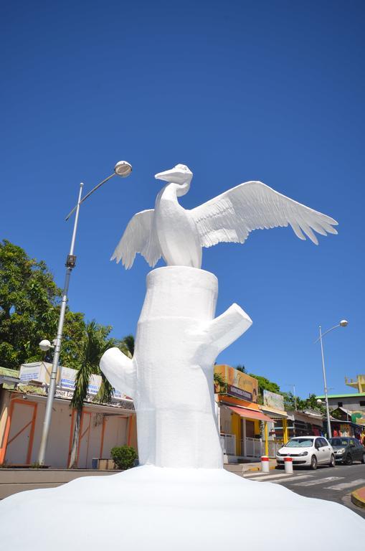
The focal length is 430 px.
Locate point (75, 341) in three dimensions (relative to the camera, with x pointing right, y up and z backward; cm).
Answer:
(-585, -363, -2342)

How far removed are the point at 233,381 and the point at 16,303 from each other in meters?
11.2

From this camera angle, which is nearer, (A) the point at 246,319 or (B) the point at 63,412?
(A) the point at 246,319

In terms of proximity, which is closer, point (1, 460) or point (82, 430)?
point (1, 460)

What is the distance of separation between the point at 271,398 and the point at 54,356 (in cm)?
1830

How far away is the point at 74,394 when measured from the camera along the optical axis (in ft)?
44.5

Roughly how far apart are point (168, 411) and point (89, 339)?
937 cm

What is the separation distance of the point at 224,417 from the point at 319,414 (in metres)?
18.6

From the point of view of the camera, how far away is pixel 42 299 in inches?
844

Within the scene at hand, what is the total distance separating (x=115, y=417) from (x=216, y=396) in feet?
16.3

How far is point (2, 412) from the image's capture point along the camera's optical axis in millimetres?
13844

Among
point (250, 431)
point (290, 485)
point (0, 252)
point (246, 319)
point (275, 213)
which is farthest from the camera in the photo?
point (250, 431)

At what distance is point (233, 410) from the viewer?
63.8 ft

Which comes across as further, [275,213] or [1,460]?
[1,460]

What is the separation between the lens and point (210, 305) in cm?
566

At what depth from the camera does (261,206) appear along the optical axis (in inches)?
258

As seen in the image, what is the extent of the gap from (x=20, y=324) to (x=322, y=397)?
38.3 meters

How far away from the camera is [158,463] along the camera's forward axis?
4.91m

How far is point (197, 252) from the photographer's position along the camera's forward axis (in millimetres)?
6195

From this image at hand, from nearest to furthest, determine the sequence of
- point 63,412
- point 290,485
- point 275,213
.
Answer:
1. point 275,213
2. point 290,485
3. point 63,412

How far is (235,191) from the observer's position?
650cm

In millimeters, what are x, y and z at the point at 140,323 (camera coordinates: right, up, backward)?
(-544, -634, -5598)

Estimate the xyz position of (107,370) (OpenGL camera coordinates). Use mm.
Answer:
(-1012, -1289, -5801)
